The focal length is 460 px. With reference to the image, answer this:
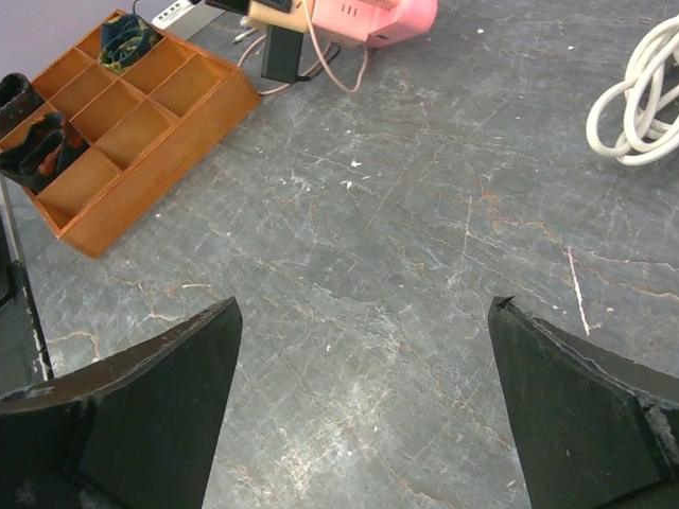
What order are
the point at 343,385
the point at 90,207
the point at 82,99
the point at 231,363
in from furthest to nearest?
the point at 82,99 > the point at 90,207 > the point at 343,385 > the point at 231,363

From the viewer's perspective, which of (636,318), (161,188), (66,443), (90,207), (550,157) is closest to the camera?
(66,443)

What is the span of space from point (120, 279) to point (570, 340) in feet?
1.542

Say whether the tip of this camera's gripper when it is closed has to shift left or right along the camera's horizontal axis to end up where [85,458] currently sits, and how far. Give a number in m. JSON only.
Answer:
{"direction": "left", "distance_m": 0.046}

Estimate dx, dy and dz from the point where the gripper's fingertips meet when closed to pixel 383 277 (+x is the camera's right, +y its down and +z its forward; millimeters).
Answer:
(28, 1, 223)

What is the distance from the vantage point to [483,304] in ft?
1.084

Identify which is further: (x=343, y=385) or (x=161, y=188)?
(x=161, y=188)

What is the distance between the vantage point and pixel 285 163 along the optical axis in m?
0.480

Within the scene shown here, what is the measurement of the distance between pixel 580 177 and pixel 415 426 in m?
0.231

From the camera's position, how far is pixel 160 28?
2.200 ft

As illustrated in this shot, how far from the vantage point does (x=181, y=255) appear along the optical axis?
46.8 cm

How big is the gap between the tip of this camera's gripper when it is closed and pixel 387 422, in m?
0.195

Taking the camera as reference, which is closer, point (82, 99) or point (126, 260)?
point (126, 260)

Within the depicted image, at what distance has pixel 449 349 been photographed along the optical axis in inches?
12.76

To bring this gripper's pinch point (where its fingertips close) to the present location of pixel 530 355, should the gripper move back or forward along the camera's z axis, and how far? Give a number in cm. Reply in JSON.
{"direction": "back", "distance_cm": 3.9}

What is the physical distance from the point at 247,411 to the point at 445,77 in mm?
365

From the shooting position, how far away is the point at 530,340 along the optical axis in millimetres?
110

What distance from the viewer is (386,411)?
0.319 meters

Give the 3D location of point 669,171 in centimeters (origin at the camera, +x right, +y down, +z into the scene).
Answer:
(24.9, -6.3, 32.8)

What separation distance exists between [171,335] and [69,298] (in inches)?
17.91

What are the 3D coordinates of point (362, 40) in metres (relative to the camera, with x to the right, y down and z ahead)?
(0.024, -0.216, 0.462)

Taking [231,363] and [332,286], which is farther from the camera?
[332,286]

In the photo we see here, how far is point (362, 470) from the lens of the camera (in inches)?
12.04

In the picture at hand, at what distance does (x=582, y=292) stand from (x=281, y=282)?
0.791 ft

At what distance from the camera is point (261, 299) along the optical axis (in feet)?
1.333

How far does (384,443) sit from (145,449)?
9.76 inches

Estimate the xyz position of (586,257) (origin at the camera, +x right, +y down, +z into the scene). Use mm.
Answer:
(179, 2, 320)
